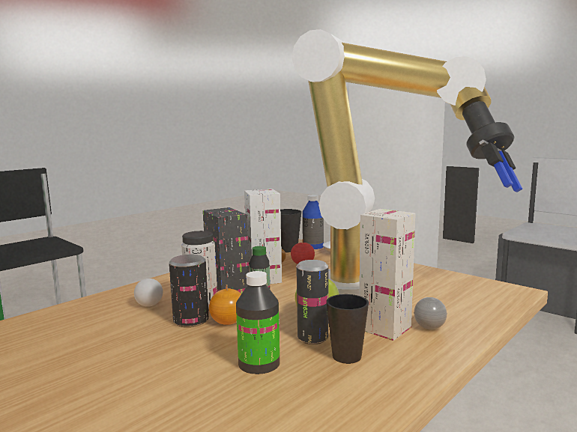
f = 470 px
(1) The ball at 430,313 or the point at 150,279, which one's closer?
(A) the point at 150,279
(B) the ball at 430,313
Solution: (B)
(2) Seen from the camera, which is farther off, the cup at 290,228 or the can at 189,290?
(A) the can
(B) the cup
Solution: (B)
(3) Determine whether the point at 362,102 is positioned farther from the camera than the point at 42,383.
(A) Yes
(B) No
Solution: (A)
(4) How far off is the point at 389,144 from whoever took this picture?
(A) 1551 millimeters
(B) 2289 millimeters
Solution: (B)
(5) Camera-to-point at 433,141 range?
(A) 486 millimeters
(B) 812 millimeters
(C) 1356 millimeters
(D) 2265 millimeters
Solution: (D)
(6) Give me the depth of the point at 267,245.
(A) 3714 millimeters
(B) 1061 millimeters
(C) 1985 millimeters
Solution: (B)
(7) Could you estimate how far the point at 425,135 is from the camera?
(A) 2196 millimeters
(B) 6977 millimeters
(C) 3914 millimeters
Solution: (A)
